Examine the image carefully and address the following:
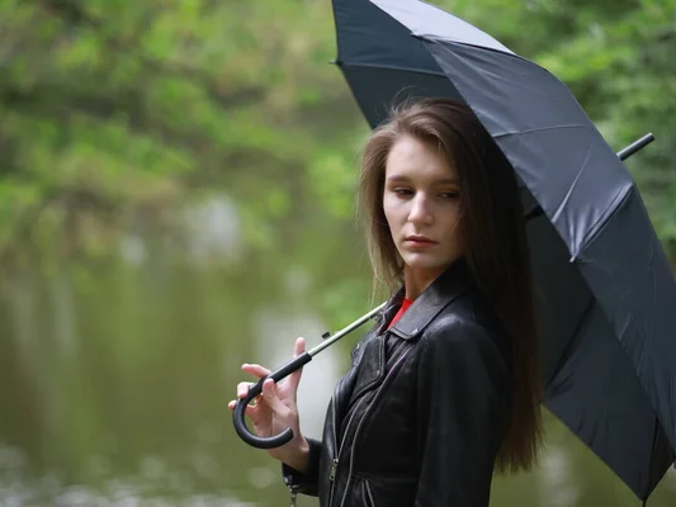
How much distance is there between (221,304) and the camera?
37037mm

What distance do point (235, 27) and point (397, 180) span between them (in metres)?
14.9

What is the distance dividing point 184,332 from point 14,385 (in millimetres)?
7892

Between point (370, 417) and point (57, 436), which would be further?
point (57, 436)

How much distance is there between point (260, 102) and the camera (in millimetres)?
20533

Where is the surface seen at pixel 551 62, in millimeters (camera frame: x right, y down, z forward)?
(1301, -1165, 13215)

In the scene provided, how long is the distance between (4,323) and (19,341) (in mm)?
2357

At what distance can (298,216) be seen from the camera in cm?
4272

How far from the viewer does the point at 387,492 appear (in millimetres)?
4261

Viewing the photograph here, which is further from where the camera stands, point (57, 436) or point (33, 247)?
point (33, 247)

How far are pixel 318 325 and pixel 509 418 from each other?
26.7 metres

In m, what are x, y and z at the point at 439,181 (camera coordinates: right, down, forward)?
(0.21, -0.14, 4.38)

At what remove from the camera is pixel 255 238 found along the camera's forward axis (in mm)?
22643

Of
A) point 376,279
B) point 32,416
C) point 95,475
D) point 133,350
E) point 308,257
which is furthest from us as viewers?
point 308,257

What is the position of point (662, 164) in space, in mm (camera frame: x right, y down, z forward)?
(1675, -461, 11167)

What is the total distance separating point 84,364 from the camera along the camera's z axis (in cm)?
2757

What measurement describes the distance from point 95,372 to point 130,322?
274 inches

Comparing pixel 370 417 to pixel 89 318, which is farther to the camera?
pixel 89 318

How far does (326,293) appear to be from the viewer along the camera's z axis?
18.2 m

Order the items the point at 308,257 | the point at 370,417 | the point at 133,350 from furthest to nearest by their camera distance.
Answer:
the point at 308,257
the point at 133,350
the point at 370,417

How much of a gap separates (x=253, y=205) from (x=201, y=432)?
7.59ft

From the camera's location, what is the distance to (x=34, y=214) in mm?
21727

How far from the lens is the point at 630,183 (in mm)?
4561
